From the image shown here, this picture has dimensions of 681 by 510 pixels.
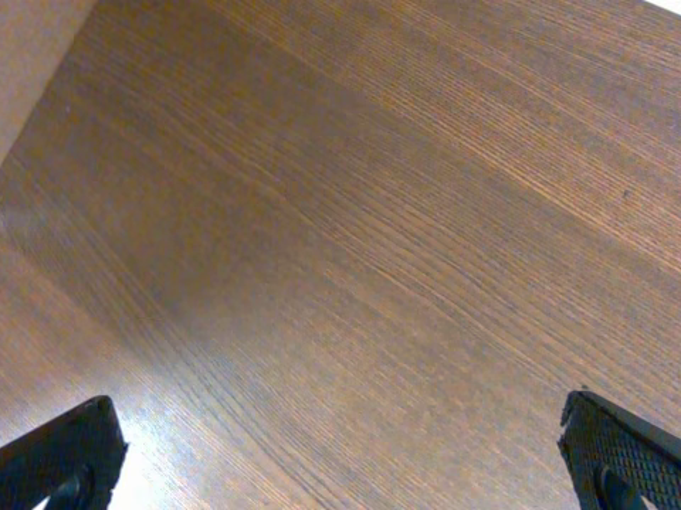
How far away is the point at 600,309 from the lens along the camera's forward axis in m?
0.30

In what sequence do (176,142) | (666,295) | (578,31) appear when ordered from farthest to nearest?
1. (176,142)
2. (578,31)
3. (666,295)

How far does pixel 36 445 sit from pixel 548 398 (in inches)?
11.89

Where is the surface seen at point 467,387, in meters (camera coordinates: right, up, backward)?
(0.088, -0.092, -0.316)

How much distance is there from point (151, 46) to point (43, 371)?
30.9 centimetres

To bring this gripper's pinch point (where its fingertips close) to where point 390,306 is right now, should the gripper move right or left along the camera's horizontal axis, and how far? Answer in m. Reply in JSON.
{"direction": "right", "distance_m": 0.036}

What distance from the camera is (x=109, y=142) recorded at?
16.53 inches

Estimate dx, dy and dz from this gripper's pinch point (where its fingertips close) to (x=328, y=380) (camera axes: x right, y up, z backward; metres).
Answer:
(-0.009, -0.059, -0.246)

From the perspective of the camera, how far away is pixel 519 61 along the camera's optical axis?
332 mm

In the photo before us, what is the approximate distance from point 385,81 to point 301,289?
0.17 meters

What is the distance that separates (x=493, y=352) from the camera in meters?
0.31

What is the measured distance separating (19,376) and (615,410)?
0.49 meters

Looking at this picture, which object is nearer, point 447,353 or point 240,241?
point 447,353

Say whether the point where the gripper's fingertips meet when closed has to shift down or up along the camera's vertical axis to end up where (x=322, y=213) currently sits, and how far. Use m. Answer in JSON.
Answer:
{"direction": "up", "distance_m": 0.066}

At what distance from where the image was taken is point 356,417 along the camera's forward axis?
333mm

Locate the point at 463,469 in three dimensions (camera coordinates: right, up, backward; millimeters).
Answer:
(84, -146, -310)

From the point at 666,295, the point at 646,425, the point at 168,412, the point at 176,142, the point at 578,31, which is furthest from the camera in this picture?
the point at 176,142

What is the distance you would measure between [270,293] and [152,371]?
0.400ft

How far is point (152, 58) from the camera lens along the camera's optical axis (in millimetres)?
419

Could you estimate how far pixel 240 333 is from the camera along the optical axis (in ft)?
1.20

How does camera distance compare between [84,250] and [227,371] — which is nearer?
[227,371]

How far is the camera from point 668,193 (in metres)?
0.30

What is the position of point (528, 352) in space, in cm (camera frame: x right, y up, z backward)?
(12.7, -6.6, -30.8)

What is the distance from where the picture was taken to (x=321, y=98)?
37.0 cm

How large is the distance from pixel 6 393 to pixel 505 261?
44.8 centimetres

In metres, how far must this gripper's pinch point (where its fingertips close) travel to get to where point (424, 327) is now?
0.24
